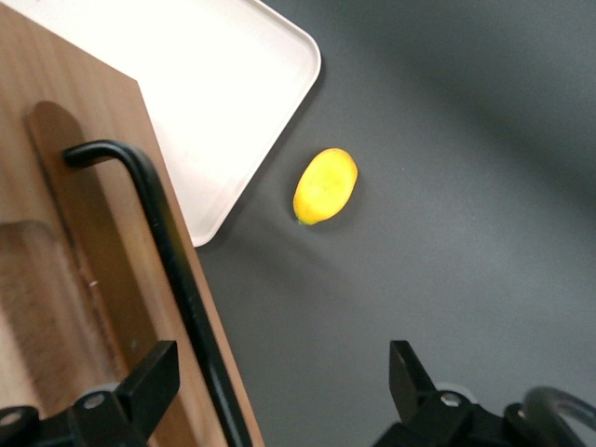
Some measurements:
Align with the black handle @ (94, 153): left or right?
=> left
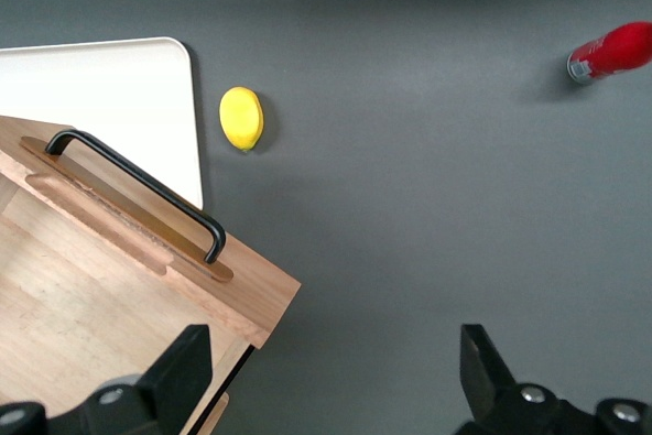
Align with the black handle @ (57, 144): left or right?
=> left
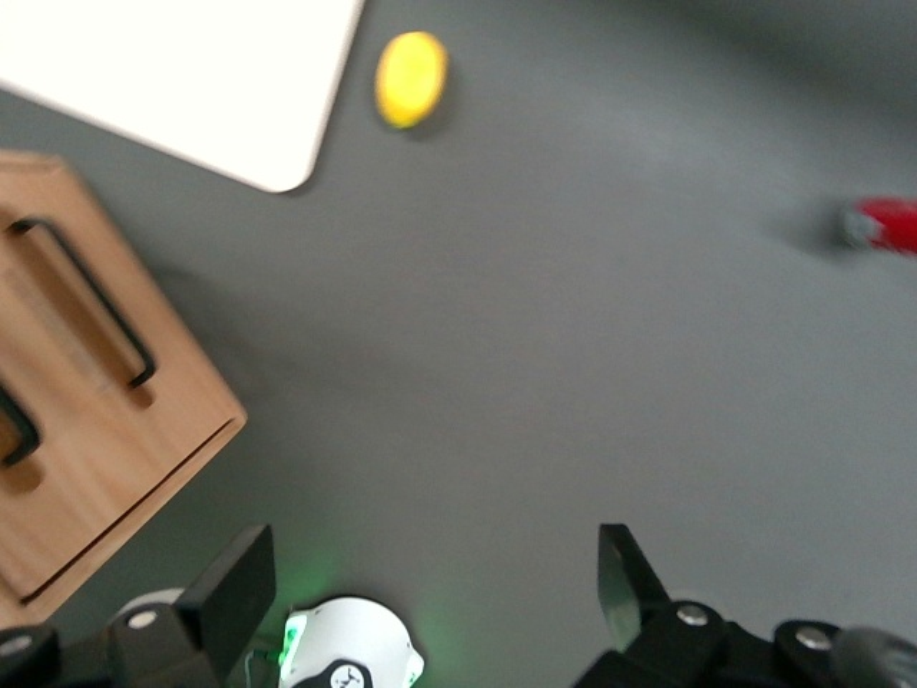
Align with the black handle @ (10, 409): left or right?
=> left
